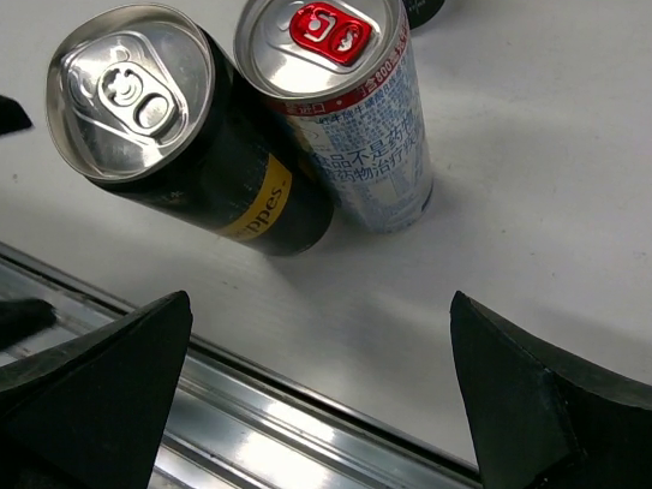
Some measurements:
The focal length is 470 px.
Checking: how far is the metal rail located at (303, 445) from my camera right now?

9.3 in

Could you check if the spot at (83, 314) is closer to the camera than 6 in? Return a boolean.

false

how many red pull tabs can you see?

there's just one red pull tab.

which one closer to camera, the spot at (534, 180) or the spot at (435, 34)?

the spot at (534, 180)

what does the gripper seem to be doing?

reaching toward some drink cans

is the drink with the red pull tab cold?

can't tell how cold it is just from the photo.

